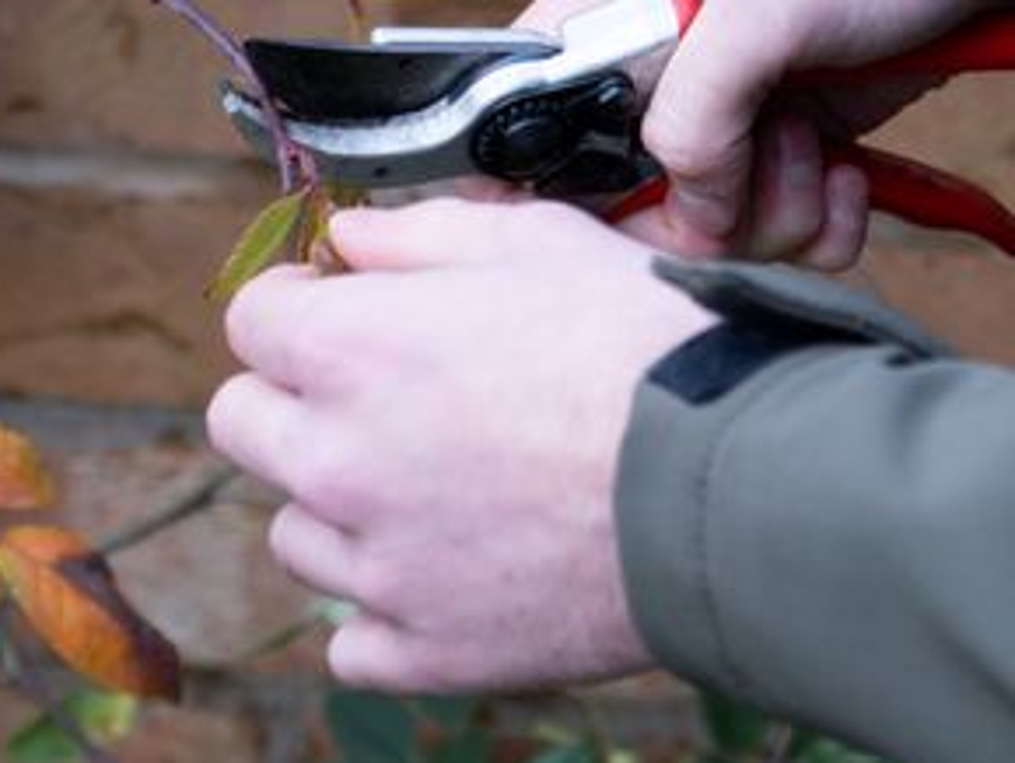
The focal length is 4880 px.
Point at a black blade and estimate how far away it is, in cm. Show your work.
Location: (362, 75)
Edge pixels: (264, 82), (540, 54)
Apparent size = sqrt((540 - 264)^2 + (82 - 54)^2) = 277 px
Real size: about 5.9 cm
Distance = focal length * real size / apparent size = 4880 * 5.9 / 277 = 103.9 cm
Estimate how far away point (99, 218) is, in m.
1.346
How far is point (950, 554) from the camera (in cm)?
87.3
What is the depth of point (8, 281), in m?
1.356
